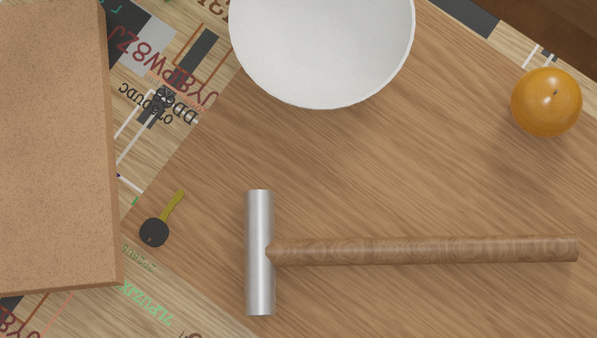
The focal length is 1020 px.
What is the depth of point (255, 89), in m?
0.945
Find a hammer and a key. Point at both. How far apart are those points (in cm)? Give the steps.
Hammer: pixel (374, 251), depth ≈ 89.1 cm
Key: pixel (159, 224), depth ≈ 91.8 cm
Difference in the image plane ≈ 19.4 cm
Depth difference = 91.8 - 89.1 = 2.7 cm
Distance = √(difference in the image plane² + depth difference²) = √(19.4² + 2.7²) = 19.6 cm
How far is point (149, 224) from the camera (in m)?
0.918
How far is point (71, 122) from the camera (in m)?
0.895
